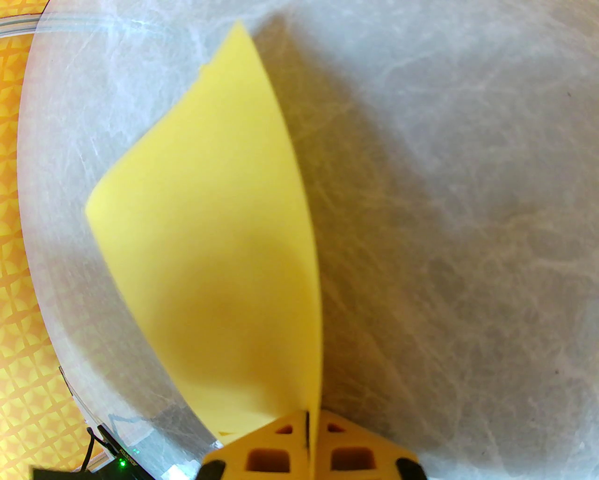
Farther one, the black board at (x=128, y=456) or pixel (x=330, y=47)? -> black board at (x=128, y=456)
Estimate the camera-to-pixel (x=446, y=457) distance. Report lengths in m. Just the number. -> 0.070
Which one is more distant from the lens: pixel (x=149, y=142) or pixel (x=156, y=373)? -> pixel (x=156, y=373)
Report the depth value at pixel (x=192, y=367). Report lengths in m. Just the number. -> 0.116
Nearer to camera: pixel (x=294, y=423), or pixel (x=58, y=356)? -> pixel (x=294, y=423)
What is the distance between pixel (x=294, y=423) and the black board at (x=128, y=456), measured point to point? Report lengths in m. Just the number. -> 0.414
